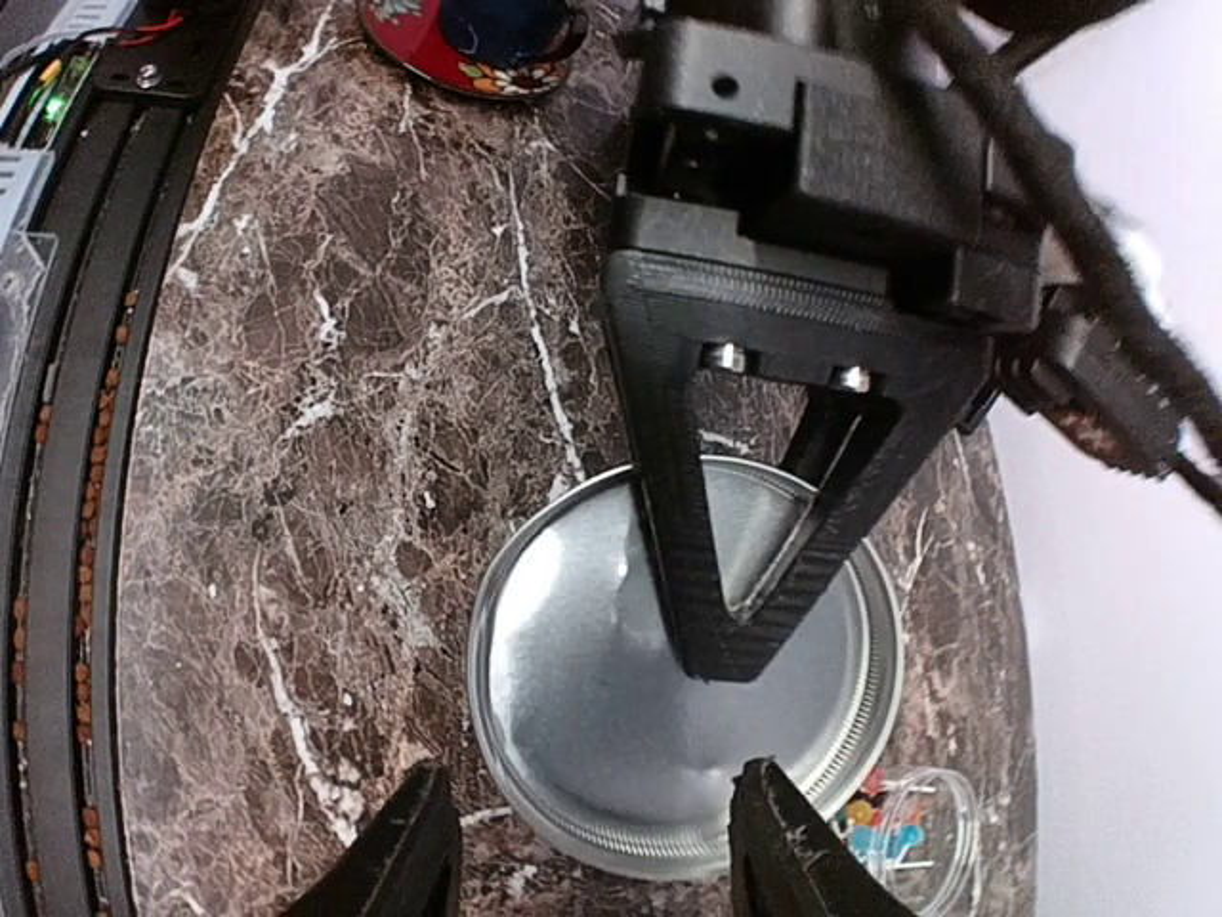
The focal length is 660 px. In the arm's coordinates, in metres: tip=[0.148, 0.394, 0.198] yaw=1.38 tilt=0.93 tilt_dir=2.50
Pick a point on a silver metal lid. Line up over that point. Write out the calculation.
Silver metal lid: pixel (575, 709)
Spot straight below the gripper: (518, 771)
Gap right in the image ≈ 0.010 m
Gap up in the image ≈ 0.013 m
Image right, in the arm's axes = (cos(yaw), sin(yaw)) = (cos(1.38), sin(1.38)) = (0.190, 0.982)
Image up, in the arm's axes = (-sin(yaw), cos(yaw)) = (-0.982, 0.190)
Move = gap right · image right + gap up · image up = 0.010 · (0.190, 0.982) + 0.013 · (-0.982, 0.190) = (-0.011, 0.012) m
New position = tip + move = (0.148, 0.394) + (-0.011, 0.012) = (0.137, 0.406) m
Length of the move = √((-0.011)² + 0.012²) = 0.016 m
Already lined up (within 0.02 m)? 0.016 < 0.02, so yes
